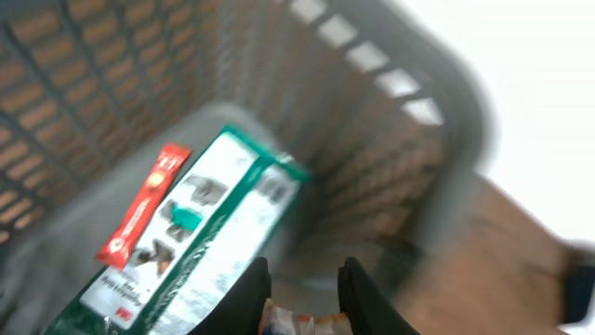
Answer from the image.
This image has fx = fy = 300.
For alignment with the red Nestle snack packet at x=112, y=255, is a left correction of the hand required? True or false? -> true
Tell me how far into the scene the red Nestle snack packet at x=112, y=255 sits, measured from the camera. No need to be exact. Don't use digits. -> thirty-three centimetres
